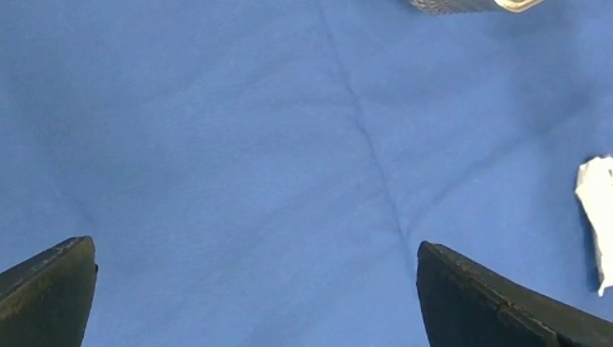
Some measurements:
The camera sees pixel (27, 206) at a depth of 0.233 meters.
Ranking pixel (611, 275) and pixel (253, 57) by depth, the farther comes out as pixel (611, 275).
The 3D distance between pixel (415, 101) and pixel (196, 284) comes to 0.176 meters.
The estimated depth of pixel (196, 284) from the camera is 0.280 meters.
